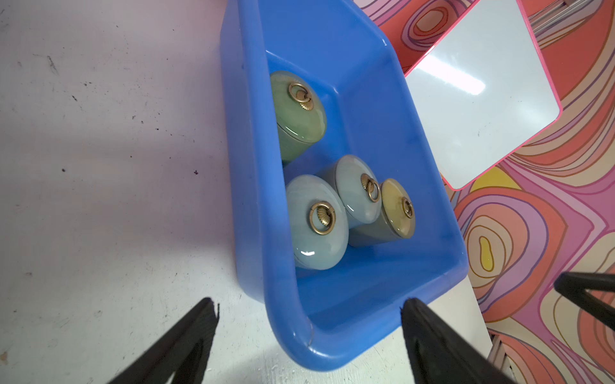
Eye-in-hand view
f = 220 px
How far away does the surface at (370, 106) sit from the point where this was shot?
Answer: About 407mm.
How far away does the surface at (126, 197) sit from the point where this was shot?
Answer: About 181mm.
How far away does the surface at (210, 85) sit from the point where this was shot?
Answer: About 268mm.
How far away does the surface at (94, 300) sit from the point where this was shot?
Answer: About 151mm.
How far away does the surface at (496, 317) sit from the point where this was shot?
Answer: About 625mm.
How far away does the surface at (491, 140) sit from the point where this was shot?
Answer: About 529mm.
